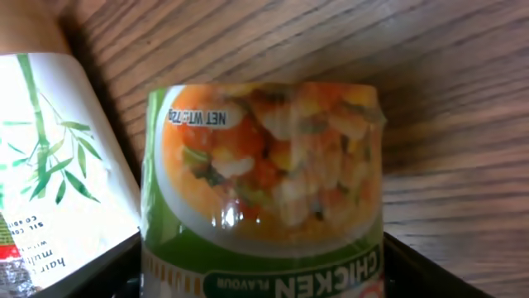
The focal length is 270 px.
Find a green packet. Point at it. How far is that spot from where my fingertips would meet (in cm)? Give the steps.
Where the fingertips would meet: at (261, 246), depth ≈ 9.5 cm
Green packet: at (261, 205), depth ≈ 6.0 cm
Ahead = object depth - fingertip depth = 6.0 - 9.5 = -3.5 cm
Right of the fingertips ≈ 0.0 cm
Down from the fingertips ≈ -2.2 cm
Total distance = sqrt(ahead^2 + right^2 + down^2) = sqrt((-3.5)^2 + 0.0^2 + (-2.2)^2) = 4.1 cm
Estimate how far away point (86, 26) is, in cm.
14.3
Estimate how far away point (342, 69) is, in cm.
11.3
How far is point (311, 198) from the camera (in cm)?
6.2
